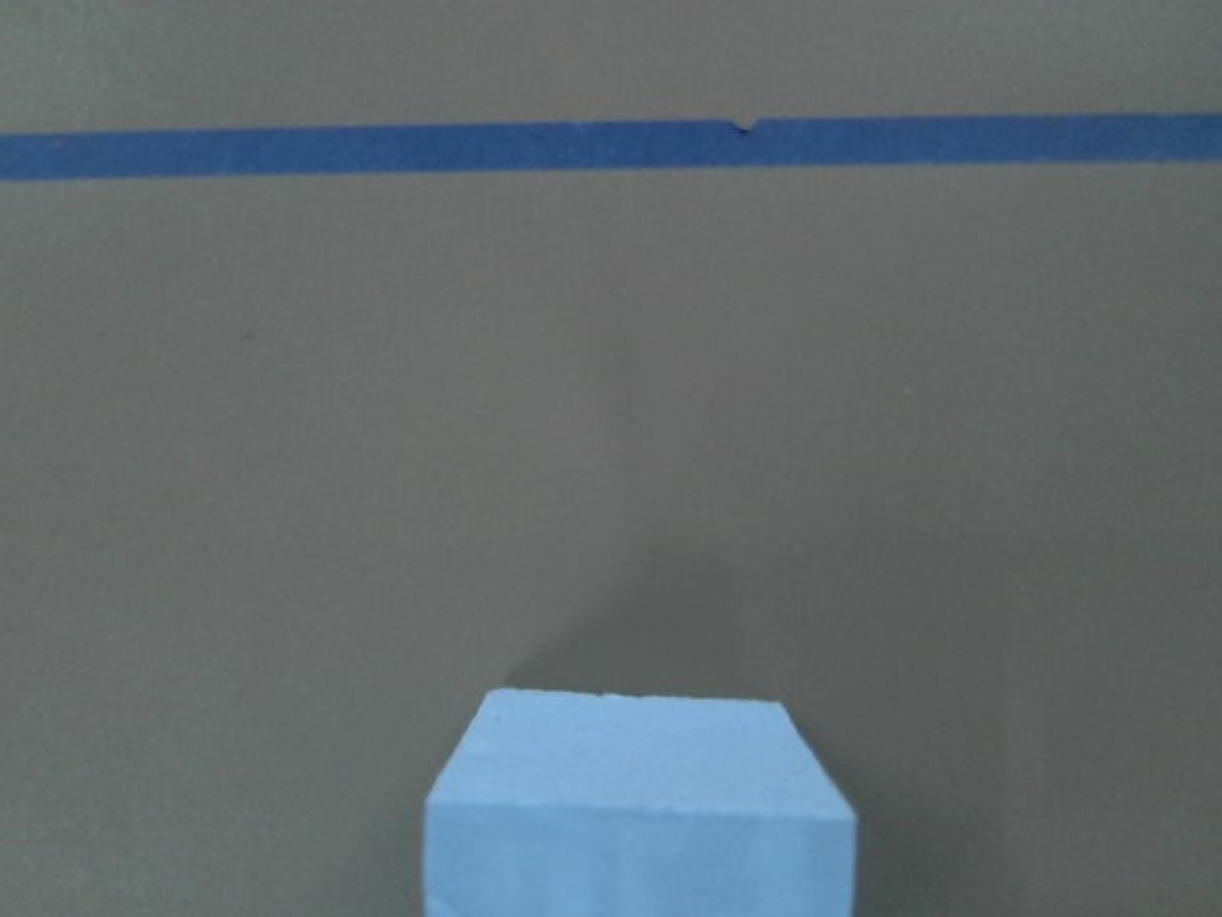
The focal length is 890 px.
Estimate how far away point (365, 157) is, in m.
0.190
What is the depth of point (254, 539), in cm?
18.9
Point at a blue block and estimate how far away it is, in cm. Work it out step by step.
Pixel: (575, 803)
Edge pixels: (426, 803), (846, 803)
Apparent size = 846 - 426 = 420 px
Actual size: about 6.0 cm
Depth = focal length * actual size / apparent size = 890 * 6.0 / 420 = 12.7 cm
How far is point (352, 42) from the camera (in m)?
0.190
